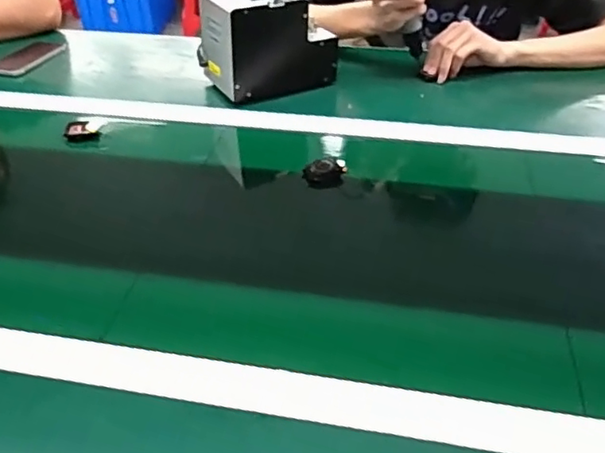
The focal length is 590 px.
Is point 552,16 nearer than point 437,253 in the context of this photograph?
Yes

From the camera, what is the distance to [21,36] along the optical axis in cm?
108.3

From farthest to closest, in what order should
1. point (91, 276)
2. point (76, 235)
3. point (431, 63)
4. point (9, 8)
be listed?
1. point (76, 235)
2. point (9, 8)
3. point (431, 63)
4. point (91, 276)

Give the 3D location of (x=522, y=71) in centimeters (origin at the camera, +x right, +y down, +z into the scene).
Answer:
(37.7, -26.9, 100.0)

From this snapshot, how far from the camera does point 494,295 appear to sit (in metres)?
1.293

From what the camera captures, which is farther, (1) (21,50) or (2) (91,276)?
(1) (21,50)

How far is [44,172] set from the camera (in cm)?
137.0

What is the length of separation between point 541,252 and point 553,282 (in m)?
0.063

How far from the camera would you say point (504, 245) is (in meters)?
1.236

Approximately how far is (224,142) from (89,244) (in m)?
0.732

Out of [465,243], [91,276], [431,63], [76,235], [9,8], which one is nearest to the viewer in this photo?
[91,276]

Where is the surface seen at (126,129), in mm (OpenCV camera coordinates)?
(-253, -140, 824)

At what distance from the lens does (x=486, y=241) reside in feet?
4.155

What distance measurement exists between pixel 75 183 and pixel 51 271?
0.663 meters

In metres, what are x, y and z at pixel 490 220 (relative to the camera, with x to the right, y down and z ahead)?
(0.394, -0.016, 1.241)

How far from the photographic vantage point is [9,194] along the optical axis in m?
1.349

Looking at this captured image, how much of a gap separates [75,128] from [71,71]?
18.26 inches

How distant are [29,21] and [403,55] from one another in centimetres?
69.6

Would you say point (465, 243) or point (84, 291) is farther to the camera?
point (465, 243)

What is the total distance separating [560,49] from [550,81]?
0.069 meters

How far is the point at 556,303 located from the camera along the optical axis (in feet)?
3.857

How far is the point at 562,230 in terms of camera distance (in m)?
1.144

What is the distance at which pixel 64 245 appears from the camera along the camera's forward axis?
1.449m
